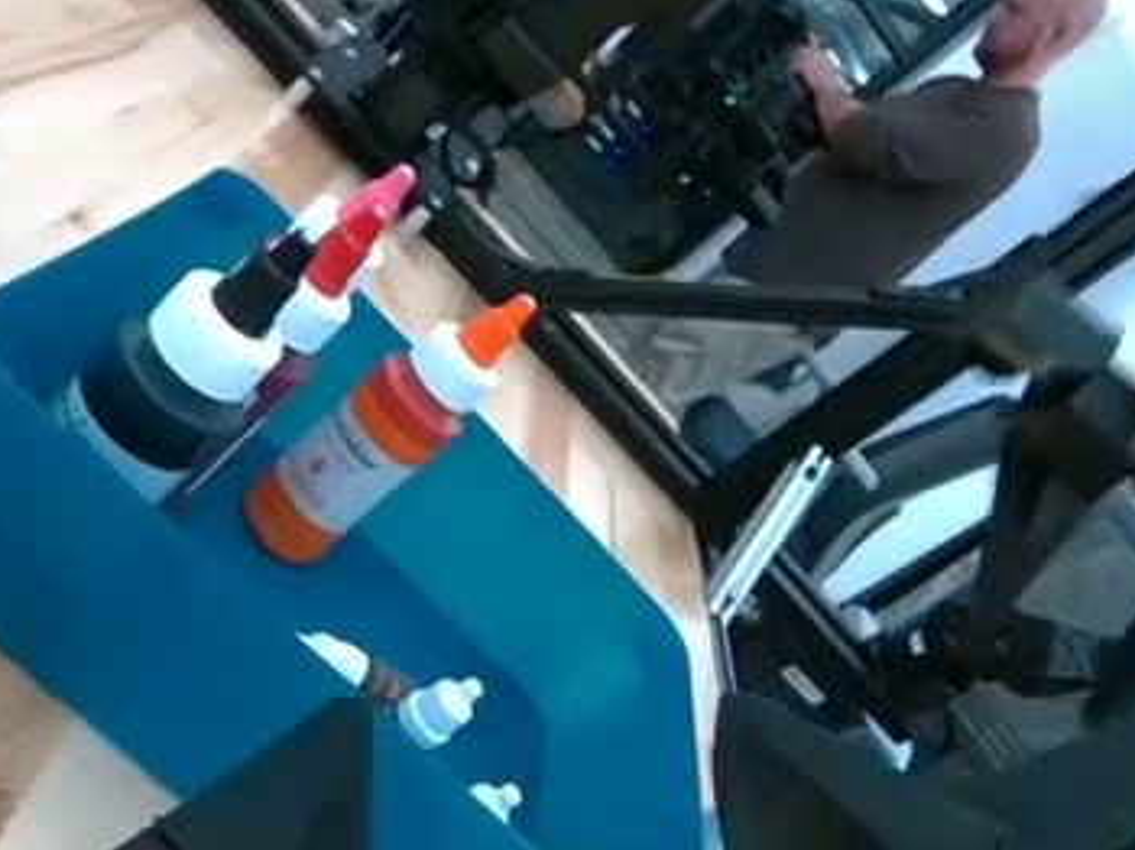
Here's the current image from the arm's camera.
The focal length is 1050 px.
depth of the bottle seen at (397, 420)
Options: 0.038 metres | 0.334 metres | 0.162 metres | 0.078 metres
0.334 metres

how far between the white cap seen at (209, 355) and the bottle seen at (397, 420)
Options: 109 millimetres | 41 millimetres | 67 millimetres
109 millimetres

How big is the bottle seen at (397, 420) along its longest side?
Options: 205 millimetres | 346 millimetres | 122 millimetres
122 millimetres

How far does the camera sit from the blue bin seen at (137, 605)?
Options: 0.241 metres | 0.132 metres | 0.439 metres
0.241 metres

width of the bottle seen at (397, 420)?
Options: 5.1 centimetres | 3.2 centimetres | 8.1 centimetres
3.2 centimetres

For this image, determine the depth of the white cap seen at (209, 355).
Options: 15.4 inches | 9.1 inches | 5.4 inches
9.1 inches

